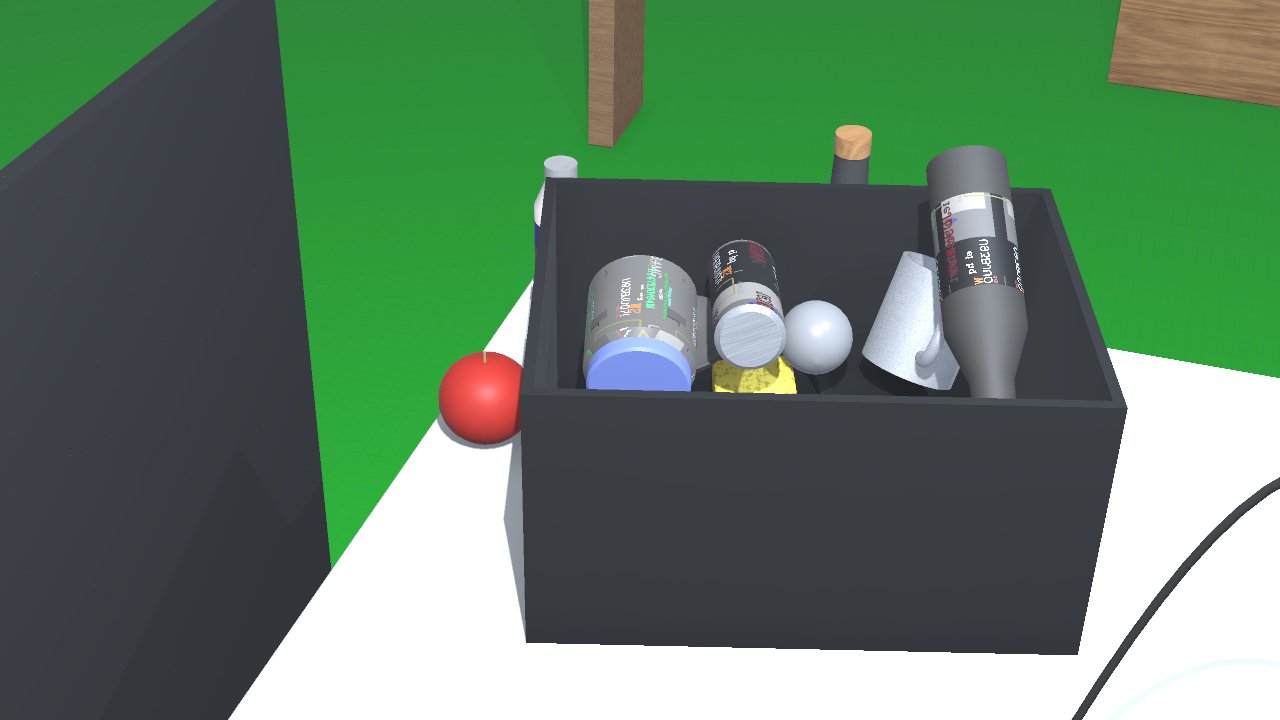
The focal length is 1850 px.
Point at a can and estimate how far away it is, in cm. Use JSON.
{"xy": [746, 305], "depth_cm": 134.6}
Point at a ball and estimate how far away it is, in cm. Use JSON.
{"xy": [817, 337], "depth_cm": 139.4}
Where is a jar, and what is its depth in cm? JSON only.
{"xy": [641, 326], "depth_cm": 132.8}
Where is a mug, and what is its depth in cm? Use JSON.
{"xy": [912, 327], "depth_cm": 140.0}
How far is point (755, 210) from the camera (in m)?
1.47
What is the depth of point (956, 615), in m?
1.32
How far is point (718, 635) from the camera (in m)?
1.33
